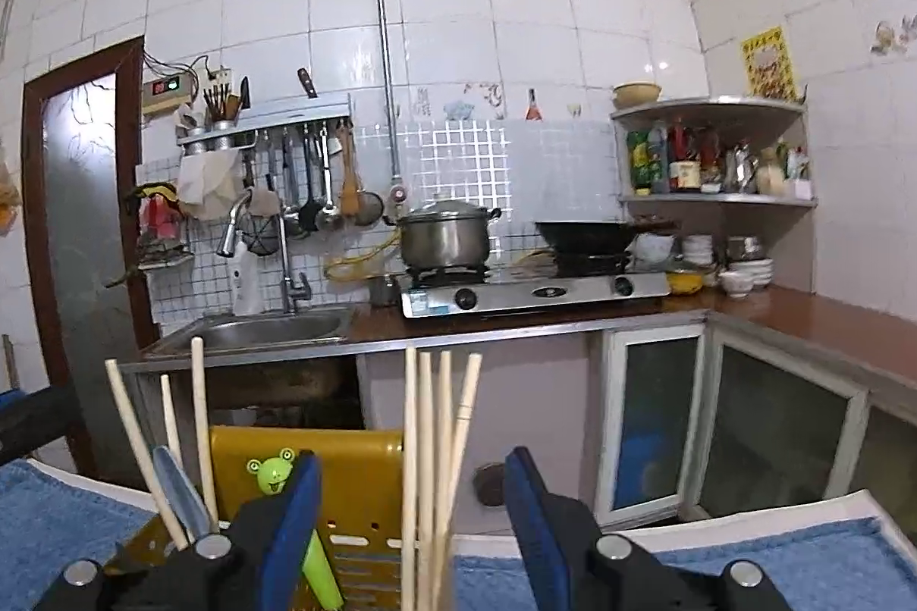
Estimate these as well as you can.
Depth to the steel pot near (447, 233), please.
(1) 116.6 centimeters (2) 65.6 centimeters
(1) 116.6 centimeters
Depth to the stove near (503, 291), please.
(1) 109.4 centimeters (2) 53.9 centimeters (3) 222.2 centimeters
(1) 109.4 centimeters
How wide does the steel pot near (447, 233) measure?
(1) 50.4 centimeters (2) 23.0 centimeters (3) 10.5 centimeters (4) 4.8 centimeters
(2) 23.0 centimeters
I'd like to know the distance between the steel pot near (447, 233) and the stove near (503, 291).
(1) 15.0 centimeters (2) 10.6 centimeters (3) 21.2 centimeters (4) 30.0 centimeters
(3) 21.2 centimeters
